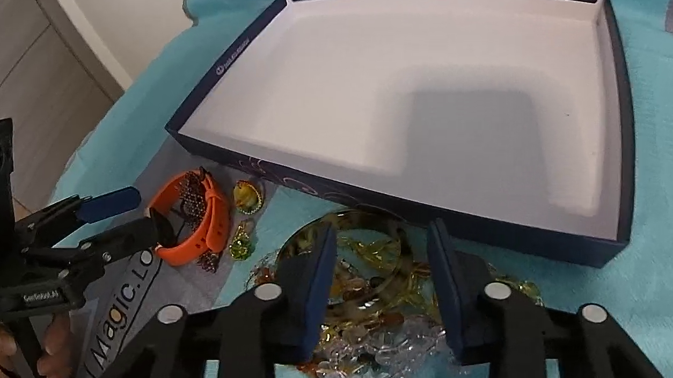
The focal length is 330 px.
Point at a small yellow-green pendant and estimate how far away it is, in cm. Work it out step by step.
Location: (248, 195)
Edge pixels: (248, 180), (248, 215)
Size in the image = 215 − 180 = 35 px
Actual size ≈ 2.1 cm
Distance = focal length × actual size / size in the image = 330 × 2.1 / 35 = 19.8 cm
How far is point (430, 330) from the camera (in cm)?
11.3
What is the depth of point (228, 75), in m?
0.266
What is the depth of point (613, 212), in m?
0.112
